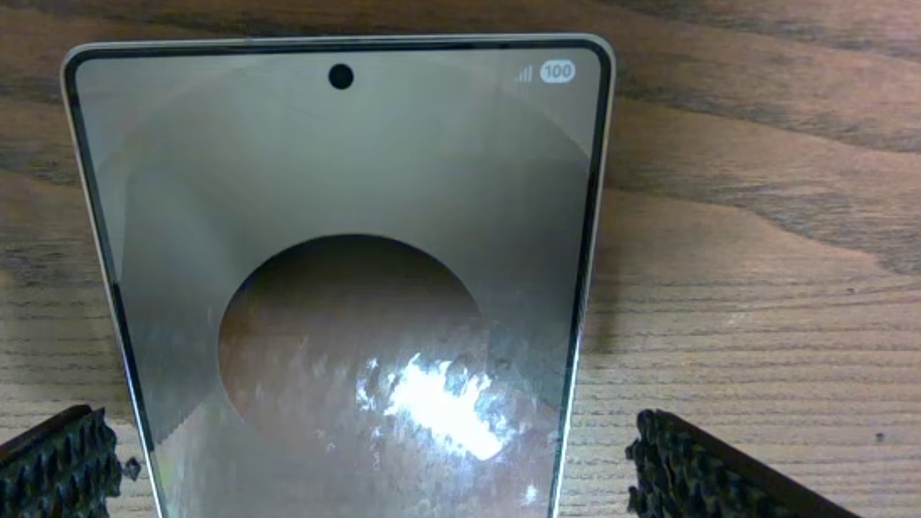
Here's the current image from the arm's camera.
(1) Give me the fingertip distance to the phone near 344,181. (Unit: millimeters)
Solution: 45 mm
